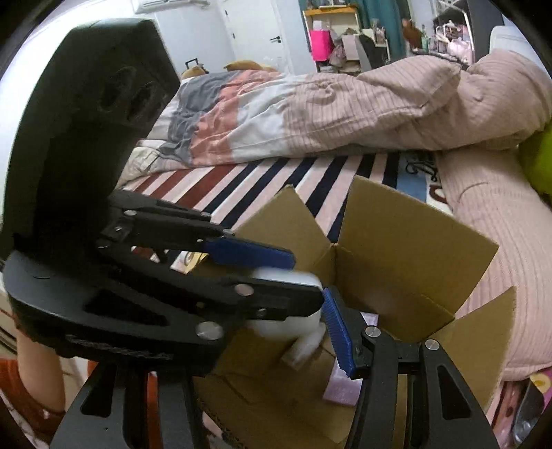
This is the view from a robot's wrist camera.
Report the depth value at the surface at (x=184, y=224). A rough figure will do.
5 inches from the camera.
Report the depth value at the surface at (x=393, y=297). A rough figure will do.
7 inches from the camera.
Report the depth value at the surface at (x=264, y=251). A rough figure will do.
5 inches from the camera.
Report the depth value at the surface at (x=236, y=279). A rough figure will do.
3 inches from the camera.
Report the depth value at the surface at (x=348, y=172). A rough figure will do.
17 inches from the camera.
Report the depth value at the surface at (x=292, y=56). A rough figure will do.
82 inches from the camera.
